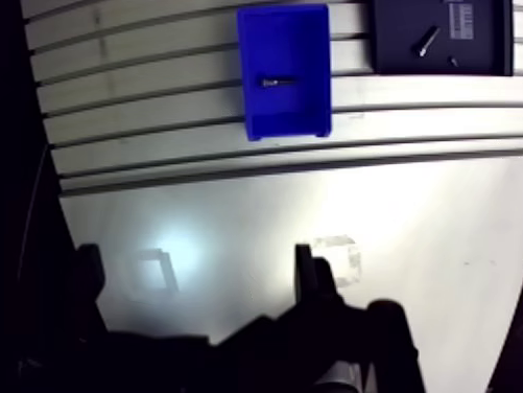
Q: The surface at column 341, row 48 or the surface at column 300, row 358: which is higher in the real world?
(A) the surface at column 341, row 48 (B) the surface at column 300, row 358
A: B
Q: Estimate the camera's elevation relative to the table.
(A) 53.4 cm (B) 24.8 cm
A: A
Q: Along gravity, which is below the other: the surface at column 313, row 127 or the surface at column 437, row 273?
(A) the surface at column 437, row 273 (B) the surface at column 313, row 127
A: A
